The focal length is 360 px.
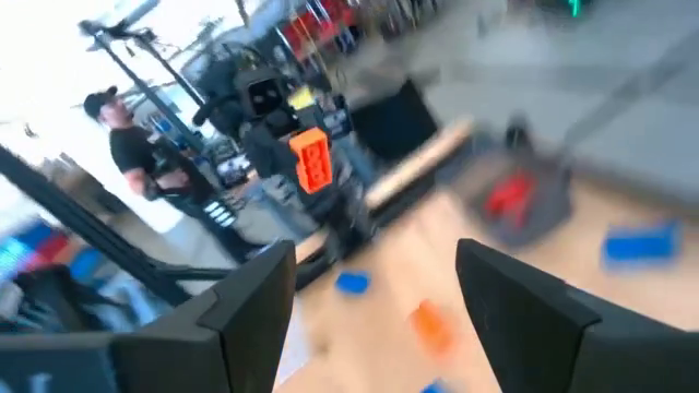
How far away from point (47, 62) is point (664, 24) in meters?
5.47

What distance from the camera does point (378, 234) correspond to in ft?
2.48

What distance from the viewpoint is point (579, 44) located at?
265.0cm

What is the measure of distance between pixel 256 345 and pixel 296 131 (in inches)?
15.32

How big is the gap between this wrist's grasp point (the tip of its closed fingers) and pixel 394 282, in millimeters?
528

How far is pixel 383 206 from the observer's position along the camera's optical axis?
2.611 feet

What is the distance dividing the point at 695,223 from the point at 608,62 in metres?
2.42

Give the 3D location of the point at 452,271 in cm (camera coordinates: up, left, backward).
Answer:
(-12.2, -16.5, -55.6)

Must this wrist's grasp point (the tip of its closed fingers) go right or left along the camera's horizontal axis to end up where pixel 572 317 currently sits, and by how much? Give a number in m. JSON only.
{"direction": "right", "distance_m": 0.029}

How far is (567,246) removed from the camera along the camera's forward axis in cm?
46.9

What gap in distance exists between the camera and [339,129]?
1.548 ft

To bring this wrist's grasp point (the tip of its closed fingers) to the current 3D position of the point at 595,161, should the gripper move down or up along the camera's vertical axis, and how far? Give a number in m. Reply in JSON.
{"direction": "up", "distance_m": 0.177}

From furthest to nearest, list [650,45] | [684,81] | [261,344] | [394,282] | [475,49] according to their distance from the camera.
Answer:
[475,49], [650,45], [684,81], [394,282], [261,344]

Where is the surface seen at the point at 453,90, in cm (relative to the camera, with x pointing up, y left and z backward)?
(99.0, -100.9, -336.5)

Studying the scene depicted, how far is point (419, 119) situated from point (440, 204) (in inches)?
80.09

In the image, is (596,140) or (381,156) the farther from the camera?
(381,156)

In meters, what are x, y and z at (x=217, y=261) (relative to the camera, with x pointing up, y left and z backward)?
(-0.615, 1.181, -3.195)

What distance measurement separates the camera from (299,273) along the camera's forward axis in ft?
2.54

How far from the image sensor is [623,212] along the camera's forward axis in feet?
1.50

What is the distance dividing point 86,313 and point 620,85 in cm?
340.0

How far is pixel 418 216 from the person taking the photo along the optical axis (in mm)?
717

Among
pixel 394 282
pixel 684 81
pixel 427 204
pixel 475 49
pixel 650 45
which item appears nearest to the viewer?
pixel 394 282

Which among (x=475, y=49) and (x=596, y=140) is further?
(x=475, y=49)

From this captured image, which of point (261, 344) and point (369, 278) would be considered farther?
point (369, 278)

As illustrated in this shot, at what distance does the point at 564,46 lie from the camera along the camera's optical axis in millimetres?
2770

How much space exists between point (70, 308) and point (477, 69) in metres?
3.70

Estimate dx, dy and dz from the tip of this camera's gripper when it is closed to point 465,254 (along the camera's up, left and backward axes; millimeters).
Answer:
(1, -23, 9)
